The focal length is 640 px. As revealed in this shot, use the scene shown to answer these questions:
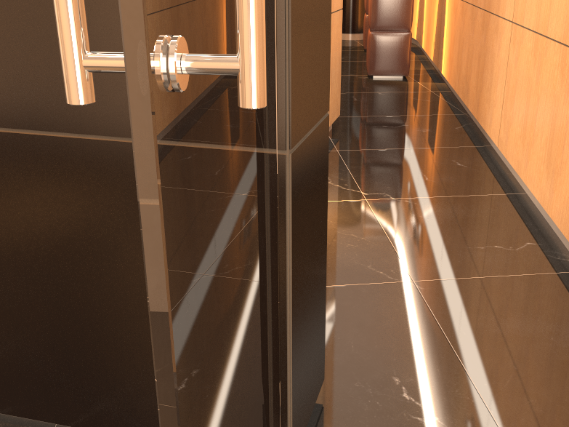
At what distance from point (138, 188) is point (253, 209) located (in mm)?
537

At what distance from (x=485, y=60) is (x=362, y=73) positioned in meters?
2.88

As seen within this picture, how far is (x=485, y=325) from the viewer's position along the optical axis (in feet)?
8.10

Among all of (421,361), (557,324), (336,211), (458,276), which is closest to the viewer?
(421,361)

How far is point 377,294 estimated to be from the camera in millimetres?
2705

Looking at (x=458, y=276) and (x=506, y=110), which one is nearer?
(x=458, y=276)

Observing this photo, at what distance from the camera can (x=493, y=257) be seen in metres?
3.02

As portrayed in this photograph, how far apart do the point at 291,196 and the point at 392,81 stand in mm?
5985

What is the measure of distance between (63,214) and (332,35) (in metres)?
3.40

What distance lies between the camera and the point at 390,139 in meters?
4.92

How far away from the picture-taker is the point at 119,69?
1.80ft

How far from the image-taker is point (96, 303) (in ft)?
5.60

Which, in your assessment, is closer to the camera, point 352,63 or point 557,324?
point 557,324

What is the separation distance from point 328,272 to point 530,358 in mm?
956

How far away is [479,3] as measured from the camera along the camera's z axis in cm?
505

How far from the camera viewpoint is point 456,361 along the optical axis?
2257 mm

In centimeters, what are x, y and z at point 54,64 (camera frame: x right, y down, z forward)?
(-52, -34, 148)

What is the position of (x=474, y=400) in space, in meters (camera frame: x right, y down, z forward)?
(0.61, 0.60, 2.06)

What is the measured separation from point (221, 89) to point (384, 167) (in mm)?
3608

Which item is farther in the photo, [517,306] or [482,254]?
[482,254]

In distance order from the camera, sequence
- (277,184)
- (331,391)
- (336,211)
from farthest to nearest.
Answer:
(336,211) > (331,391) > (277,184)

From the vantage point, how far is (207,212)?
0.70 metres

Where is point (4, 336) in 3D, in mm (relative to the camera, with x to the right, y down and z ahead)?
(-778, 342, 1840)
